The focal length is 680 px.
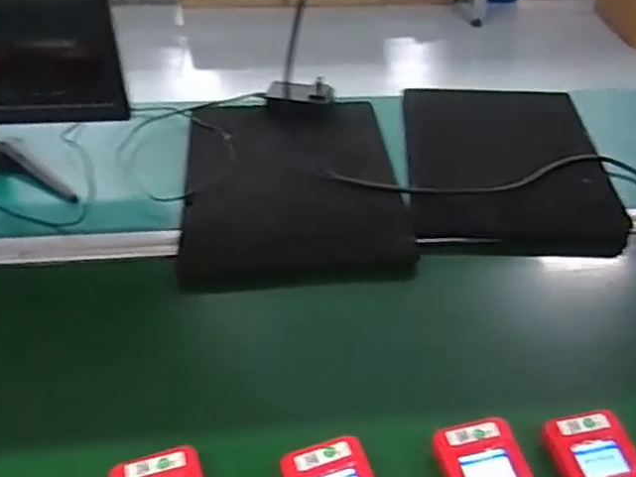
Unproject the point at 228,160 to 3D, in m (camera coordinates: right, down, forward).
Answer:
(-0.104, -0.092, 0.845)

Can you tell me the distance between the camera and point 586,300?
713 millimetres

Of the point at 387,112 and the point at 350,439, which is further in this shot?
the point at 387,112

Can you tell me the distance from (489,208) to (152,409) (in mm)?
433

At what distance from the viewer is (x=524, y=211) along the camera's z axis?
0.76 metres

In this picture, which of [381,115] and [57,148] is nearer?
[57,148]

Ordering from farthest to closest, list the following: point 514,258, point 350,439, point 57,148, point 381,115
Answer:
point 381,115 → point 57,148 → point 514,258 → point 350,439

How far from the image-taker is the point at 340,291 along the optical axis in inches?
28.93

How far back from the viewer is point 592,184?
0.81 meters

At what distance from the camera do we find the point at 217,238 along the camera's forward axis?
72.8cm

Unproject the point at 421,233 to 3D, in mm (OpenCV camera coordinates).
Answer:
(114, -4, 736)

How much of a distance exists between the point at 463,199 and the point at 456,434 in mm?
349

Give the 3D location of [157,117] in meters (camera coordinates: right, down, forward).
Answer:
(-0.205, -0.154, 0.929)

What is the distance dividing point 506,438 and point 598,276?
28.2 centimetres

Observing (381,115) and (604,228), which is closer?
(604,228)

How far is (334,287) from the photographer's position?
733 millimetres

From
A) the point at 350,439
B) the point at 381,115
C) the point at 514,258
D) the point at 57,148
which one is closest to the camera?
the point at 350,439

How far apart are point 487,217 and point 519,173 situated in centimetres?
9.2

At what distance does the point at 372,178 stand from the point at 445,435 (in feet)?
1.10

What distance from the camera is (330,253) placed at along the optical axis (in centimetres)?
73.1

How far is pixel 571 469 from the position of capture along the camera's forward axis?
1.628 ft

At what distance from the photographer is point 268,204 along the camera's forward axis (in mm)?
749

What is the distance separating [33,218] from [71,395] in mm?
227
